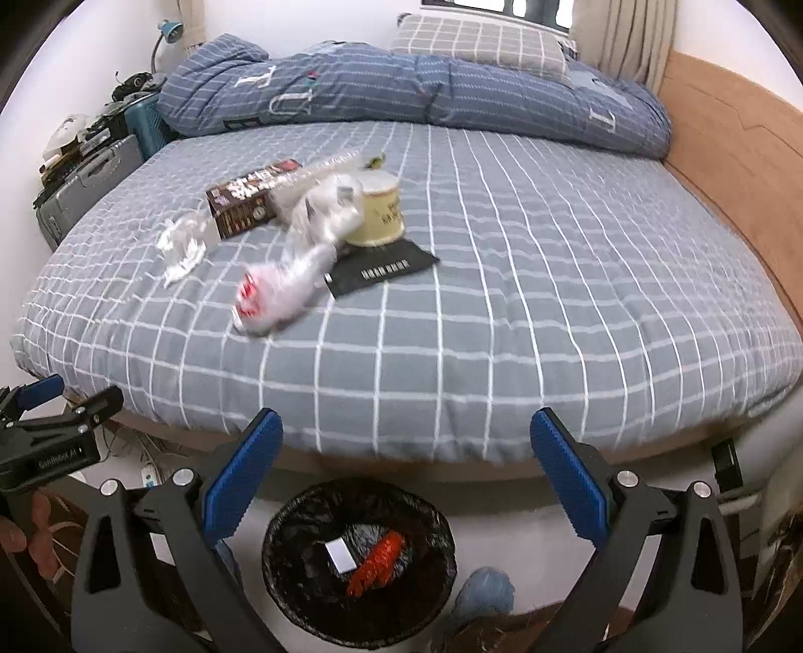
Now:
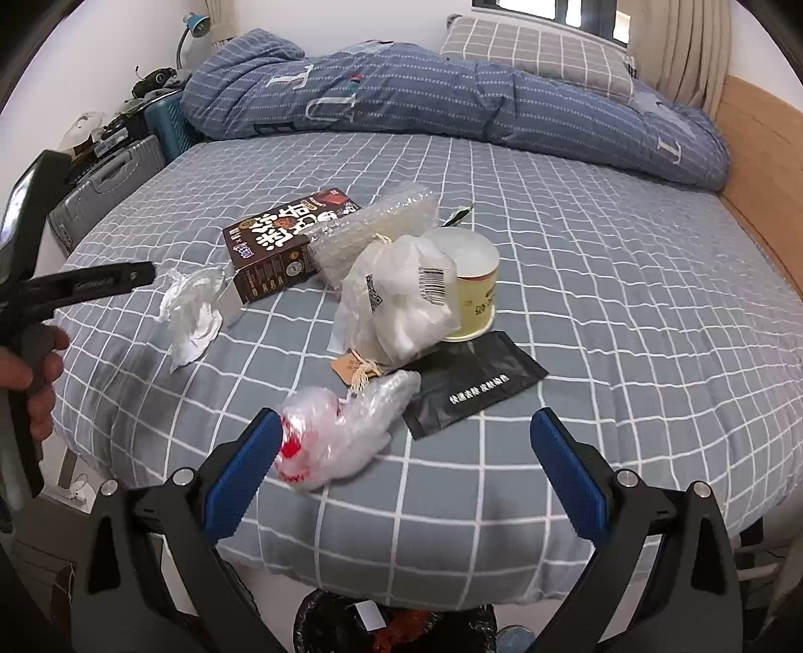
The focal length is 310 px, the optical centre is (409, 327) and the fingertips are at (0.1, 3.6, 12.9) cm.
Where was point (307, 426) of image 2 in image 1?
[260, 275]
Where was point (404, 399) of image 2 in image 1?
[325, 262]
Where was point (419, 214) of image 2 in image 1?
[348, 167]
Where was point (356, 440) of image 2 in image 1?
[291, 286]
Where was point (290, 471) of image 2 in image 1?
[247, 308]
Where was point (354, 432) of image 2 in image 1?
[290, 281]
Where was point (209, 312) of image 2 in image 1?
[195, 244]
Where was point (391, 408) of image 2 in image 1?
[316, 267]
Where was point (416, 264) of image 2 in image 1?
[335, 186]
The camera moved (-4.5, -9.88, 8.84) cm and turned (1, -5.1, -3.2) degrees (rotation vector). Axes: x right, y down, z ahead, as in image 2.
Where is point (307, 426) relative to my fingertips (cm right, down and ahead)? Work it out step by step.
Same point in image 1: (260, 275)
Lens distortion: too large to triangulate
Depth ≈ 15.6 cm
Right of the camera ≈ -5.5 cm
Down from the camera ≈ 5.4 cm
From the fingertips = (right, down, depth) - fingertips = (-5.5, 5.4, 15.6) - (0.1, 3.6, 12.9) = (-5.6, 1.8, 2.7) cm
If I closed now, would that point be between the fingertips? no
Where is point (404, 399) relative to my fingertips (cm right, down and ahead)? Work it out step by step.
Same point in image 1: (325, 262)
Lens distortion: small
Without the rotation = (325, 262) rotated by (-1, 5.1, 3.2) degrees = (358, 265)
Shift in y = 265 - 399 = -134 px
Pixels from centre = 265 - 327 = -62 px
Depth = (focal length × move down - pixels from centre × move ahead) / shift = (310 × (-9.88) - (-62) × 8.84) / (-134) = (-3062.8 - (-548.08)) / (-134) = -2514.72 / (-134) = 18.8 cm
Right of the camera = (x - centre x) × depth / focal length = (404 - 409) × 18.8 / 310 = -0.3 cm
Down from the camera = (y - centre y) × depth / focal length = (399 - 327) × 18.8 / 310 = 4.4 cm
From the fingertips = (right, down, depth) - fingertips = (-0.3, 4.4, 18.8) - (0.1, 3.6, 12.9) = (-0.4, 0.8, 5.9) cm
If I closed now, would that point be between the fingertips? no
